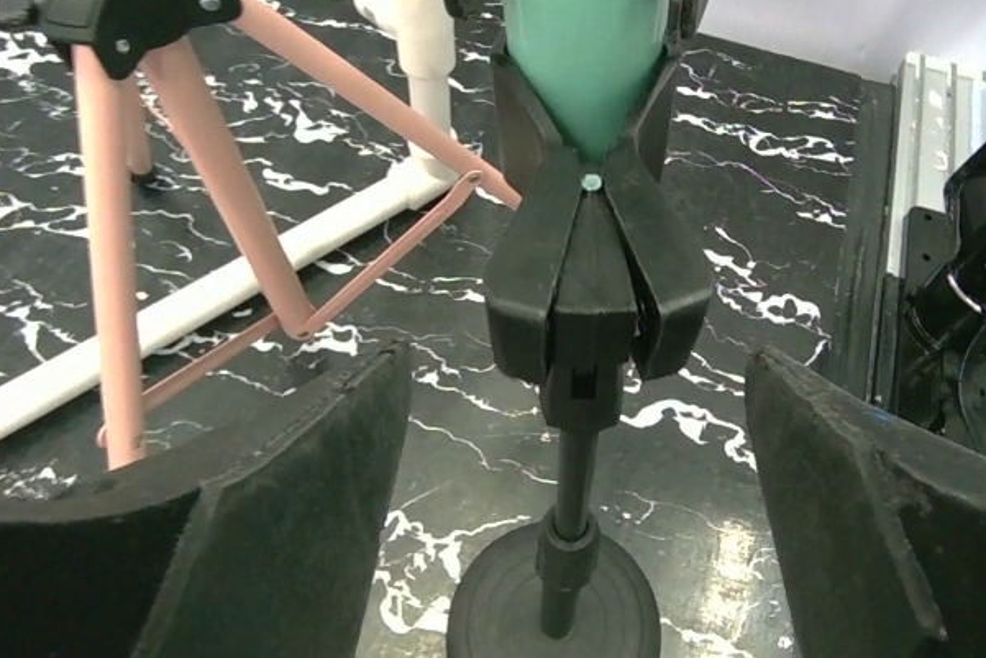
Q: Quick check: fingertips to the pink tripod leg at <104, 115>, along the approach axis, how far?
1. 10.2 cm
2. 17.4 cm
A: 1.
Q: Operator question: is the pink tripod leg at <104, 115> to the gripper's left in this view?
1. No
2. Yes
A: 2.
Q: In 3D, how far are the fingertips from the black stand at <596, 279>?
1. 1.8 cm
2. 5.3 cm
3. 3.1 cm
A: 3.
